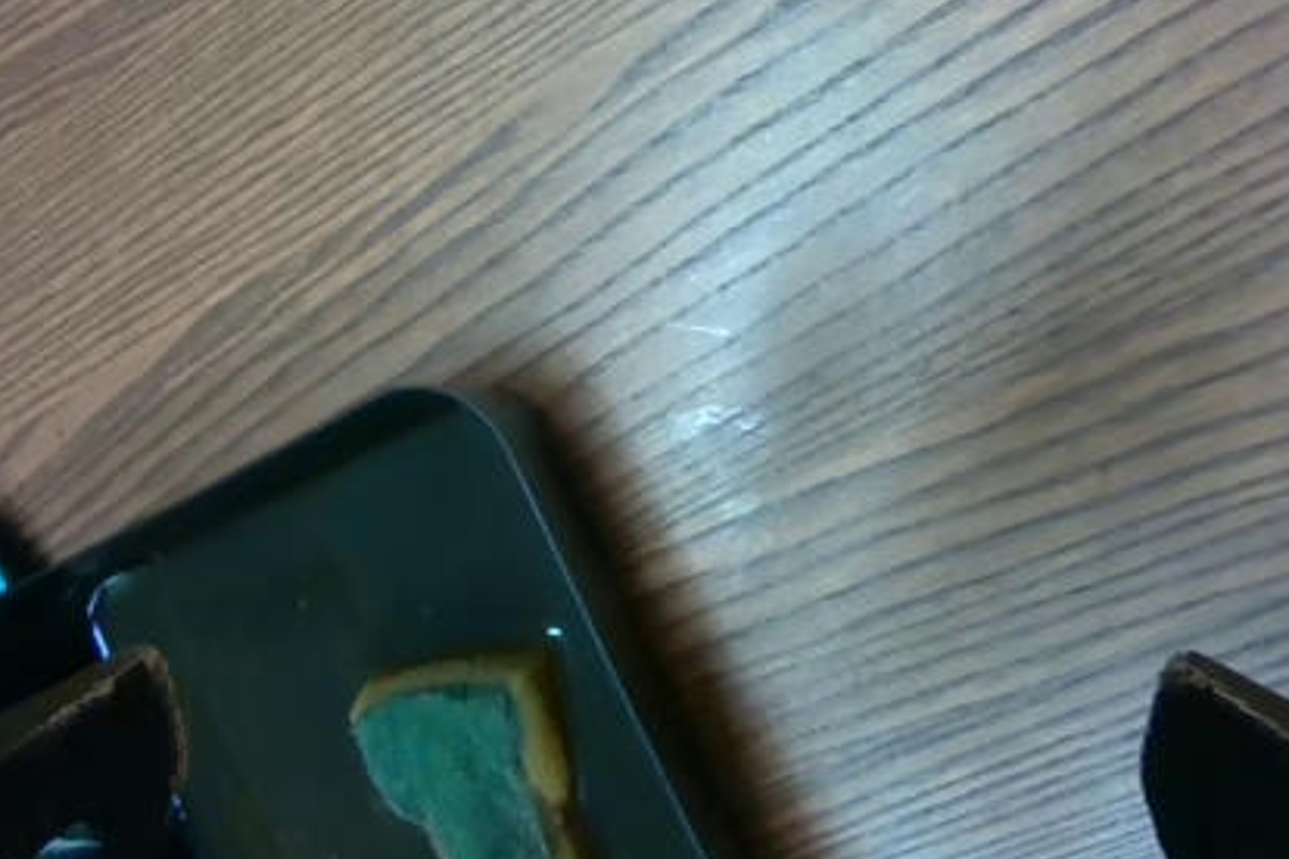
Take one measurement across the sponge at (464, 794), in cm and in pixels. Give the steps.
Real size ≈ 4.8 cm
Edge pixels: (397, 813), (568, 767)
Size in the image = √((568 − 397)² + (813 − 767)²) = 177 px
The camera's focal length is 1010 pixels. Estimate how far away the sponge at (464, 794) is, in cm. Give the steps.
Depth = focal length × real size ÷ size in the image = 1010 × 4.8 ÷ 177 = 27.4 cm
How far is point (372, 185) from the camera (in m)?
0.28
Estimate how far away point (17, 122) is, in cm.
31.6
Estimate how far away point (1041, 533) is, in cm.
24.8
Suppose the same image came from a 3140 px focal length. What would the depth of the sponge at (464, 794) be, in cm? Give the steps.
Depth = focal length × real size ÷ size in the image = 3140 × 4.8 ÷ 177 = 85.2 cm
